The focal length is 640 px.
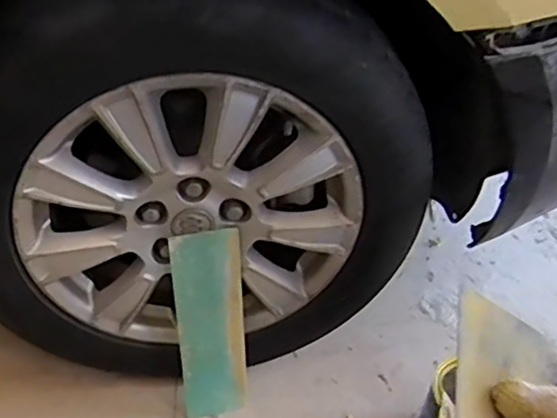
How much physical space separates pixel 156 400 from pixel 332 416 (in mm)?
292

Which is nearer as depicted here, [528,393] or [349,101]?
[528,393]

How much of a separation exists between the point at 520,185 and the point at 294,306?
0.37 metres

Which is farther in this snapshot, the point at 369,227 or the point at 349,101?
the point at 369,227

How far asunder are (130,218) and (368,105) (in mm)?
343

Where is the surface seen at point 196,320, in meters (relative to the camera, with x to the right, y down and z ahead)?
(-0.124, 0.169, 0.943)

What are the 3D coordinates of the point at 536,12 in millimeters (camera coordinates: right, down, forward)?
(537, -409, 1404)

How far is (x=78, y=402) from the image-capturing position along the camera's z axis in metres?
0.99

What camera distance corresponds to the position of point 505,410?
1.218 ft

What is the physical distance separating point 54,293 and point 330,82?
486 millimetres

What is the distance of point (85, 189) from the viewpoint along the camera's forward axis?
0.79 m

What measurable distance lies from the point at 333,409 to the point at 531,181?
18.92 inches

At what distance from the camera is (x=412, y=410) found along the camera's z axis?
3.523 feet

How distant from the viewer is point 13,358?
3.400ft

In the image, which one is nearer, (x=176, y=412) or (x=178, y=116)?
(x=178, y=116)

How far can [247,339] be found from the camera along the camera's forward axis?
100.8 centimetres

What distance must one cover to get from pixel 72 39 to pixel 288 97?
0.25 meters

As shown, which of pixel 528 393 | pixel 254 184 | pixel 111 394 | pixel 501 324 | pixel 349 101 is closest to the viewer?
pixel 528 393

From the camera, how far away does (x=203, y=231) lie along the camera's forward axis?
0.88 m

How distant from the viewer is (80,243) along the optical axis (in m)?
0.85

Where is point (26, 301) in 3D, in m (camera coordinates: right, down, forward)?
(-0.358, 0.130, 0.876)

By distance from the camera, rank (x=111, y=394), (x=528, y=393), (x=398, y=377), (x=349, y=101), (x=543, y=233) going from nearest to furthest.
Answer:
1. (x=528, y=393)
2. (x=349, y=101)
3. (x=111, y=394)
4. (x=398, y=377)
5. (x=543, y=233)

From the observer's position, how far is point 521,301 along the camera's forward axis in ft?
4.30
